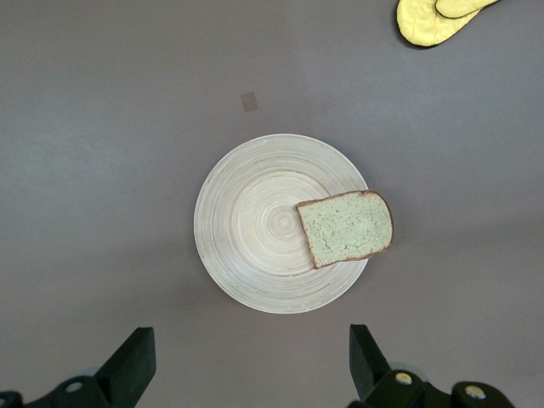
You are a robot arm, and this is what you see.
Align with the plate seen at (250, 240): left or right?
left
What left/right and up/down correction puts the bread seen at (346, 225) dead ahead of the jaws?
right 12.5 cm, up 0.2 cm
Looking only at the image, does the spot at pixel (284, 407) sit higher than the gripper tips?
no
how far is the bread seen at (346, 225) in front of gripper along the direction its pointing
around 36.6 cm
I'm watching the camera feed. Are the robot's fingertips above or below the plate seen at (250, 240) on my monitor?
below
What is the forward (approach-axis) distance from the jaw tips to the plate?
around 41.2 cm
